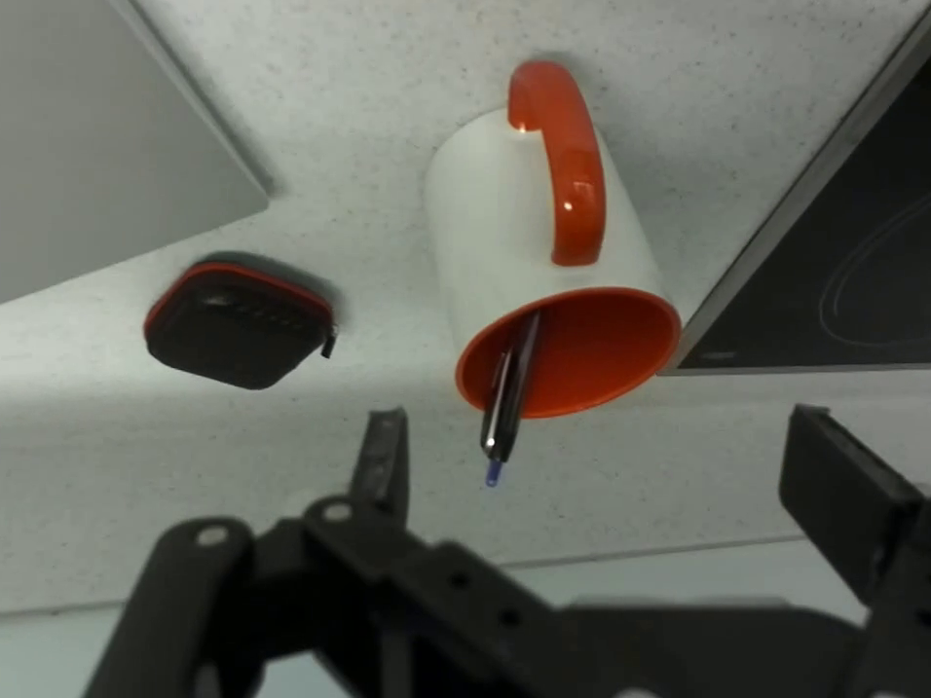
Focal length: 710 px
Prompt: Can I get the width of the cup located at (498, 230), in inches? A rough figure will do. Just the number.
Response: 3

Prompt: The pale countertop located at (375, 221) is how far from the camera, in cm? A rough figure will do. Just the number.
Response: 32

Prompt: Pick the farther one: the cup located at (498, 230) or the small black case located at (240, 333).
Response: small black case

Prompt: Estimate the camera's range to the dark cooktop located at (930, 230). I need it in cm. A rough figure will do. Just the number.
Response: 38

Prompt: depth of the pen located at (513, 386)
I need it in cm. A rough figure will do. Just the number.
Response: 27

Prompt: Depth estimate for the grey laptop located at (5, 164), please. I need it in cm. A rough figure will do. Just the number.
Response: 25

